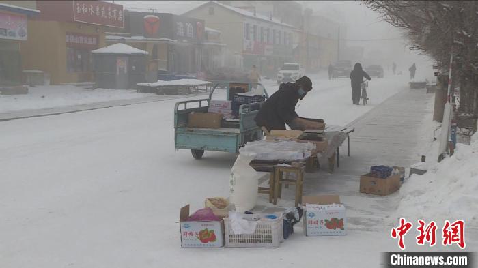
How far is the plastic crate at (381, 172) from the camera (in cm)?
810.2
